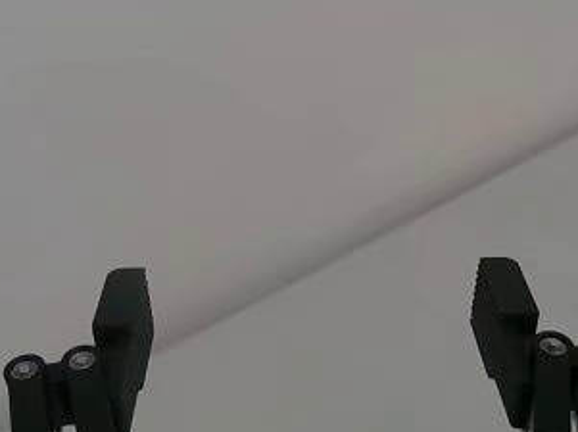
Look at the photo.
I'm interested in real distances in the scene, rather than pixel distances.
The segment joining point (x=555, y=358) and point (x=100, y=386) has a length of 8.0 cm.
The segment joining point (x=544, y=210) and point (x=73, y=191) has a length of 22.1 cm.
The segment joining point (x=141, y=66) and point (x=20, y=277) has a length of 10.6 cm.
Of point (x=18, y=248) and point (x=555, y=358), the one farther from the camera is point (x=18, y=248).
Between point (x=100, y=386) and point (x=73, y=191), the lens is nearest to point (x=100, y=386).
Point (x=20, y=277) appears at a camera distance of 33.0 cm.
From the look of it, point (x=544, y=210) is 36.7 cm from the camera.
